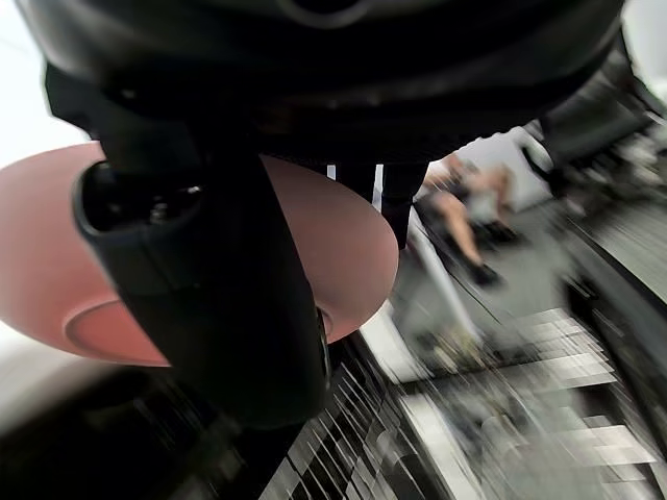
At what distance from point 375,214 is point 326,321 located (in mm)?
46

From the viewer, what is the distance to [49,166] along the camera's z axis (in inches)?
2.87

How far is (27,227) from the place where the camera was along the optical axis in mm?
79

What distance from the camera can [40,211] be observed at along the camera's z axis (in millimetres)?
78

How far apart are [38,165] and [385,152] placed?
8.0 centimetres

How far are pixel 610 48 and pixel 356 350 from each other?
0.565m

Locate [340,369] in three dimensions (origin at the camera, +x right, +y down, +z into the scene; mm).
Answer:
(5, 194, 527)

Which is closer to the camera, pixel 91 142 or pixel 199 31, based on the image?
pixel 199 31

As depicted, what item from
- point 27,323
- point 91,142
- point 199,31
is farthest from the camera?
point 27,323

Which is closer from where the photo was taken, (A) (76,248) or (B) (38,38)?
(B) (38,38)

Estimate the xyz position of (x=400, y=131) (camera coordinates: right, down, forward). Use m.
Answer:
(0.012, -0.023, 0.061)

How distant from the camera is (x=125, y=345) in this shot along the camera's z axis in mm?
146

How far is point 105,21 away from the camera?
0.039 meters

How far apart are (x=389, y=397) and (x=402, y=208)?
1.693ft

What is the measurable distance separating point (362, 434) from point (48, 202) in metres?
0.518

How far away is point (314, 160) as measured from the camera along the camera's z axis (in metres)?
0.074

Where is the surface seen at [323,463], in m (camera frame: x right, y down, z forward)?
(-0.018, 0.280, 0.421)

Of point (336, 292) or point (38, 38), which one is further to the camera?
point (336, 292)

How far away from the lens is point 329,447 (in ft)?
1.445

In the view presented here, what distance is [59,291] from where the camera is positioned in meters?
0.099

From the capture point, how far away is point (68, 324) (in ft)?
0.366

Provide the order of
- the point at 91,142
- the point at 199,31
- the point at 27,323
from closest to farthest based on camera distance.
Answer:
the point at 199,31 → the point at 91,142 → the point at 27,323
